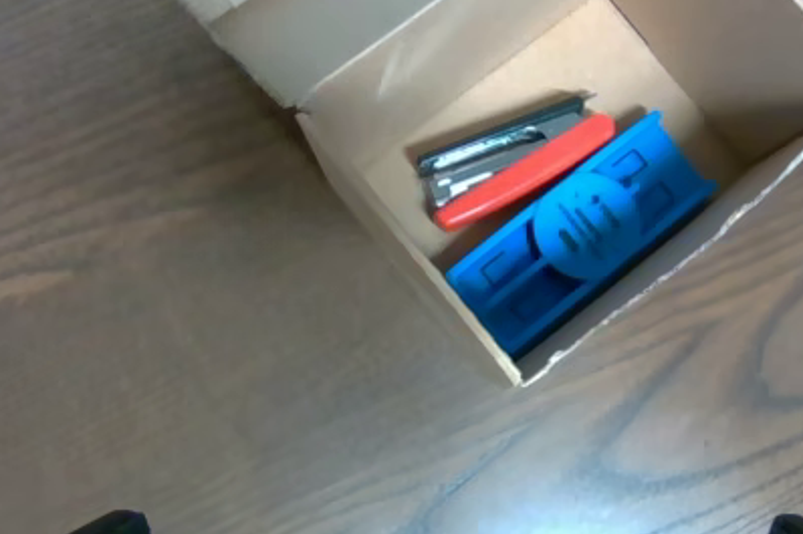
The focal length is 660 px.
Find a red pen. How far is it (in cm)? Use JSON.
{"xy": [578, 144], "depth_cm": 33.2}
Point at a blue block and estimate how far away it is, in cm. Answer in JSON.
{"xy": [578, 236], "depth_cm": 32.2}
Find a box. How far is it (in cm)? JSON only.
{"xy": [402, 43], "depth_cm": 26.2}
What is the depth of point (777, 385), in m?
0.35
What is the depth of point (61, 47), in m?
0.35
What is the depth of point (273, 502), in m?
0.33
